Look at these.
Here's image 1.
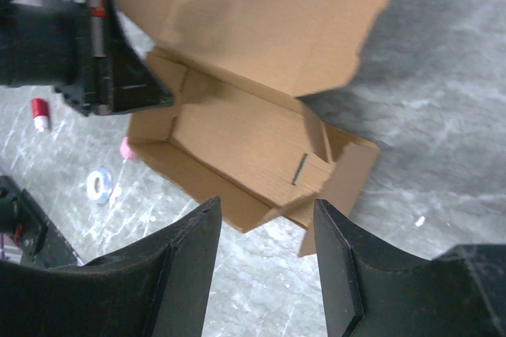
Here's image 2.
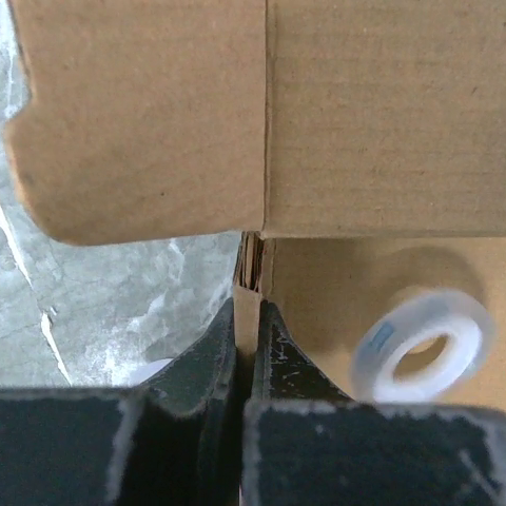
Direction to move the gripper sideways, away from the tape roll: left.
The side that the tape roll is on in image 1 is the left.
